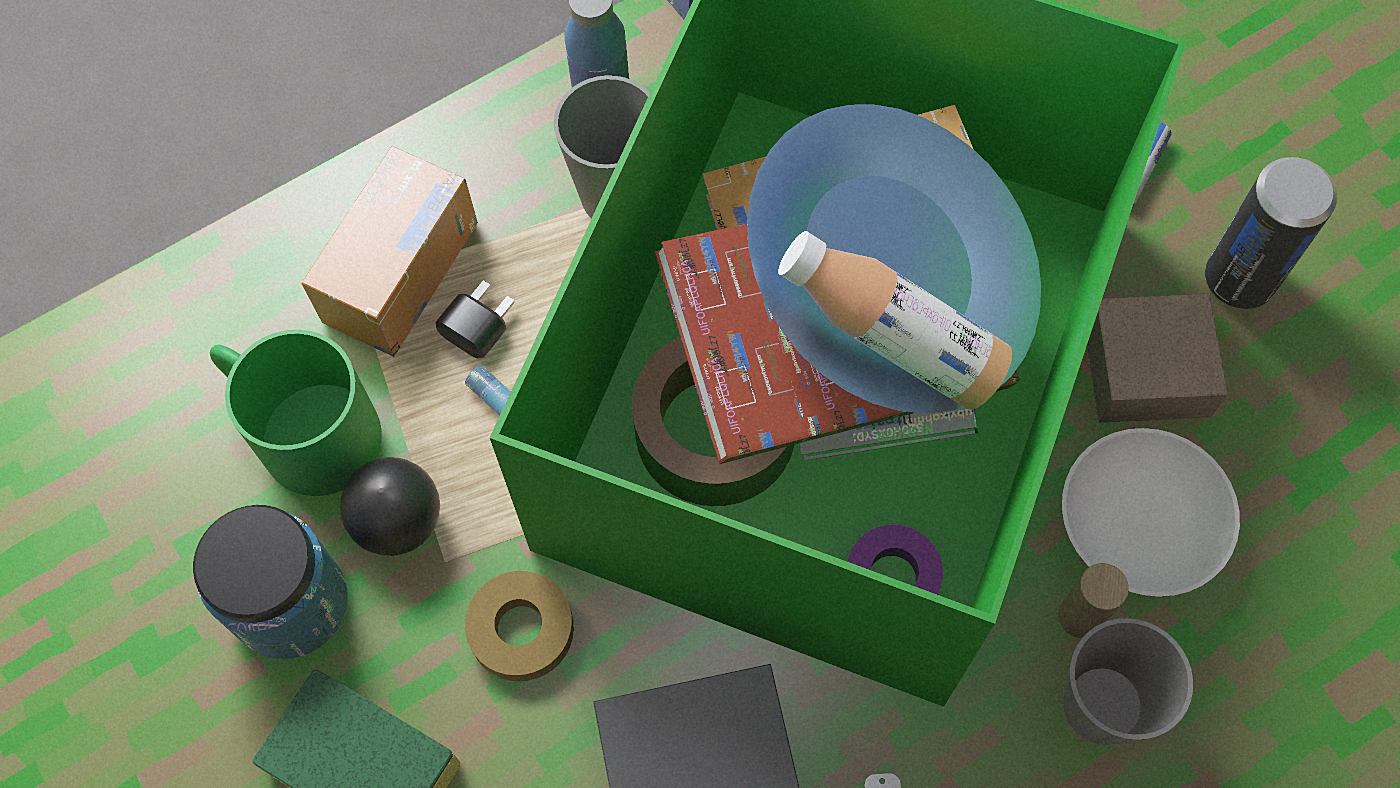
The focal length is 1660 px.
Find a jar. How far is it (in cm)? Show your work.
Location: (270, 581)
Edges: (225, 626), (315, 536)
Span in the image = √((315 - 225)² + (626 - 536)²) = 127 px
Actual span ≈ 7.9 cm
Distance = focal length × actual span / span in the image = 1660 × 7.9 / 127 = 103.3 cm
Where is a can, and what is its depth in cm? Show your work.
Location: (1270, 232)
Edges: (1237, 211), (1301, 254)
Span in the image = √((1301 - 1237)² + (254 - 211)²) = 77 px
Actual span ≈ 5.1 cm
Distance = focal length × actual span / span in the image = 1660 × 5.1 / 77 = 109.9 cm
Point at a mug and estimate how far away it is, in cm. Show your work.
Location: (299, 407)
Edges: (263, 338), (341, 489)
Span in the image = √((341 - 263)² + (489 - 338)²) = 170 px
Actual span ≈ 11.8 cm
Distance = focal length × actual span / span in the image = 1660 × 11.8 / 170 = 115.2 cm
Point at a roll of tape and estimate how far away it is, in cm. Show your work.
Location: (508, 598)
Edges: (495, 577), (543, 674)
Span in the image = √((543 - 495)² + (674 - 577)²) = 108 px
Actual span ≈ 7.4 cm
Distance = focal length × actual span / span in the image = 1660 × 7.4 / 108 = 113.7 cm
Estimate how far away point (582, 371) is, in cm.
109.2
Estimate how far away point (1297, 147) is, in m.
1.260
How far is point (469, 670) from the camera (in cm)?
111.3
